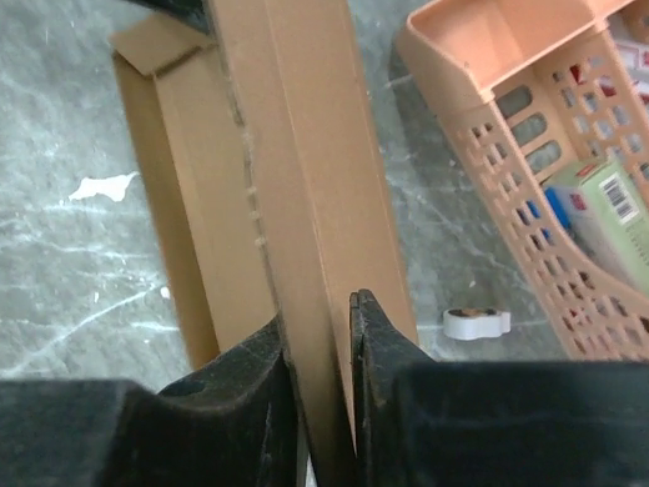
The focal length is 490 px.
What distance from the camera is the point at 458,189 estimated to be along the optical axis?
362 millimetres

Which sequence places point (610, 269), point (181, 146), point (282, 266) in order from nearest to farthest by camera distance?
point (282, 266), point (181, 146), point (610, 269)

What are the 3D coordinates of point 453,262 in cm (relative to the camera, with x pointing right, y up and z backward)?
(9.9, -1.5, -36.9)

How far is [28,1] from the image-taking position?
0.33 metres

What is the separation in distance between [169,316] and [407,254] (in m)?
0.18

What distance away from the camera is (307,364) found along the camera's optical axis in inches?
3.89

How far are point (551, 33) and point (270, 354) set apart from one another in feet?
1.00

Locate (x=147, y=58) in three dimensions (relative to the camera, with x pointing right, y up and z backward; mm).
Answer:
(-102, 107, -287)

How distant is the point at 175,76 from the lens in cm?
29.8

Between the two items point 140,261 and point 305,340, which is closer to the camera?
point 305,340

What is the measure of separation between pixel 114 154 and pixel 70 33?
8.2 centimetres

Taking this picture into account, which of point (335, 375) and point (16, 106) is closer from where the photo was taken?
point (335, 375)

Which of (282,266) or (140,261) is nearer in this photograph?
(282,266)

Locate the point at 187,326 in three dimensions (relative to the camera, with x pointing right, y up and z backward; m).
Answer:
(-0.082, -0.050, -0.301)

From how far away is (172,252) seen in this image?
301mm

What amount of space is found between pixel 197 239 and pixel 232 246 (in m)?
0.03

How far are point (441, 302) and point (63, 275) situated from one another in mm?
271

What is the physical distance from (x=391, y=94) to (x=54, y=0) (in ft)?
0.76

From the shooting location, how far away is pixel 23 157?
0.34 meters

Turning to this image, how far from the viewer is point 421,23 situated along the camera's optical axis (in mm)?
328

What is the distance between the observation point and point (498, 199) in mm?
337

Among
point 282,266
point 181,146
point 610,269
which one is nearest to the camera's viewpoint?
point 282,266

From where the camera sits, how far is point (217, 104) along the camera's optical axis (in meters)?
0.29
